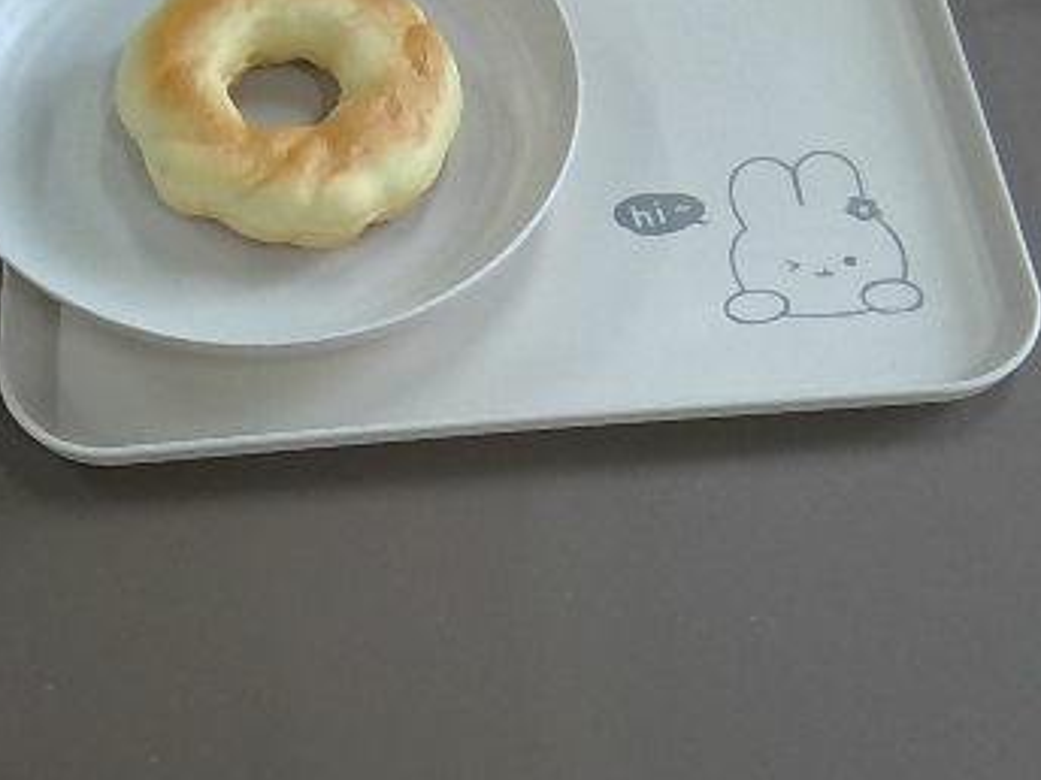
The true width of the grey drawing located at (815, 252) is 4.9 cm.
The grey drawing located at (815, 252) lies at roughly 43.3 cm from the camera.
